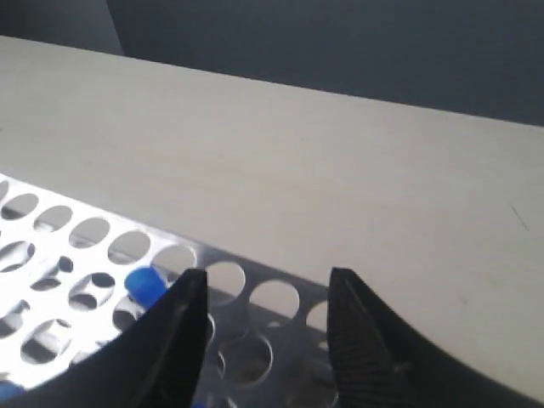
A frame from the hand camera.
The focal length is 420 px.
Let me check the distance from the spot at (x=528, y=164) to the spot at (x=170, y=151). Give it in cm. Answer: 31.8 cm
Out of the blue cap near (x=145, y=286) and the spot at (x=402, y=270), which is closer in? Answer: the blue cap near (x=145, y=286)
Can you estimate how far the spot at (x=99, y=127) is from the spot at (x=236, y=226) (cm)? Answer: 21.7 cm
